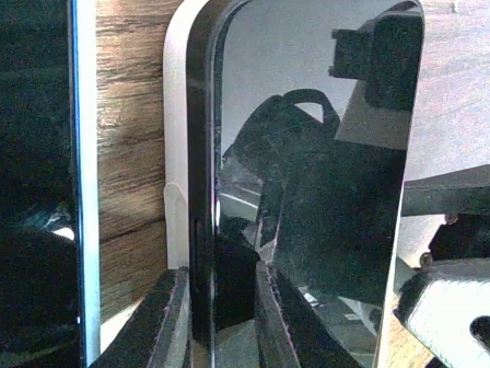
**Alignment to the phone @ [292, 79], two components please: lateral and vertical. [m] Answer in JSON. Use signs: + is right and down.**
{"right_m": 0.01, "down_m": -0.05}

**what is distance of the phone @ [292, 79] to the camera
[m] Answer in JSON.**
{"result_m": 0.09}

